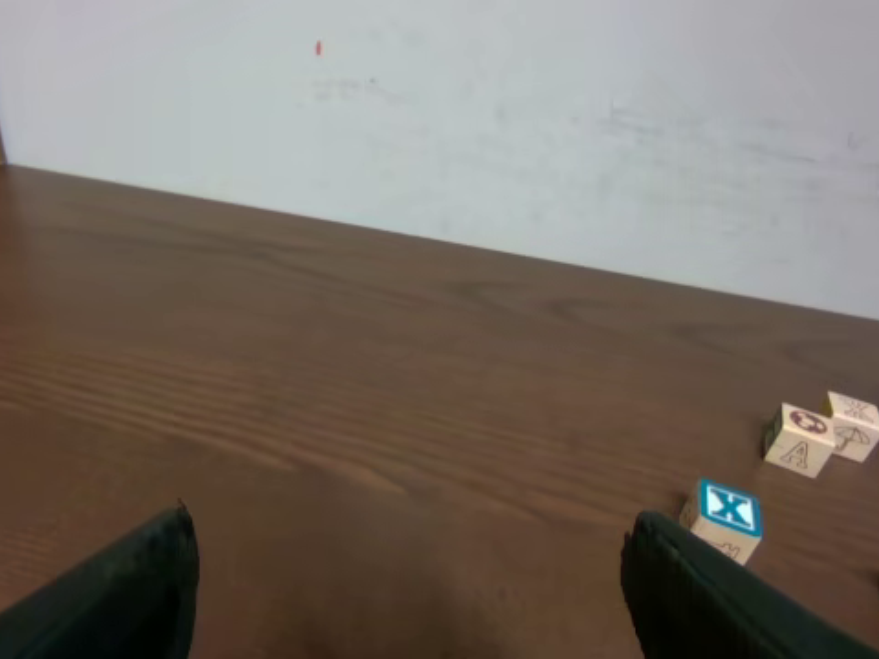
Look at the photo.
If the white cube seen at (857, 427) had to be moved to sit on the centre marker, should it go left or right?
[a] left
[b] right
a
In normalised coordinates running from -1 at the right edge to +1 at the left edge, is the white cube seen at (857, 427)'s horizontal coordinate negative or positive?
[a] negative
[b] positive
a
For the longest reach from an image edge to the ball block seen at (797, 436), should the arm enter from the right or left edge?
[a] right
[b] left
b
